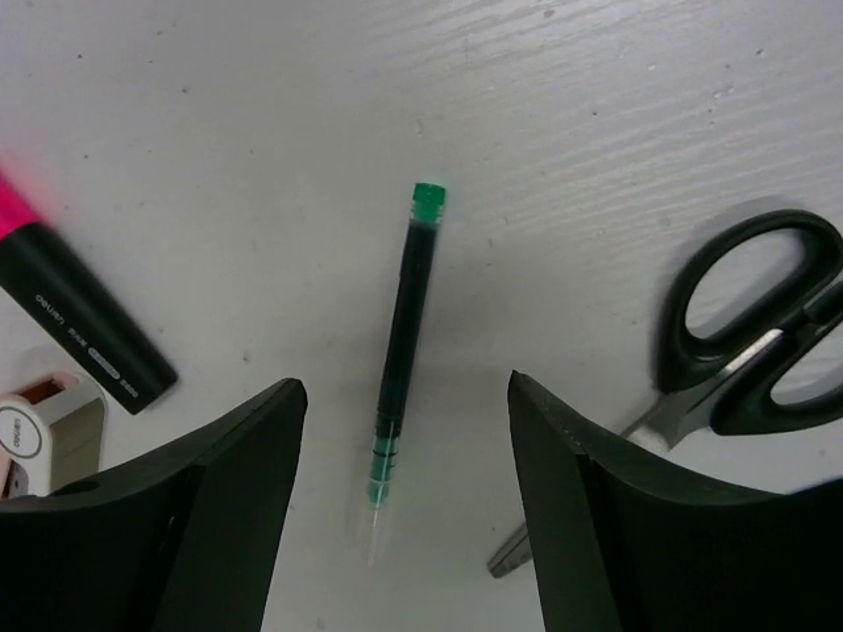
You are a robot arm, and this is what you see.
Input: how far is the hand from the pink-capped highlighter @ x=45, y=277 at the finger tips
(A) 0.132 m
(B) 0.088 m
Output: (A) 0.132 m
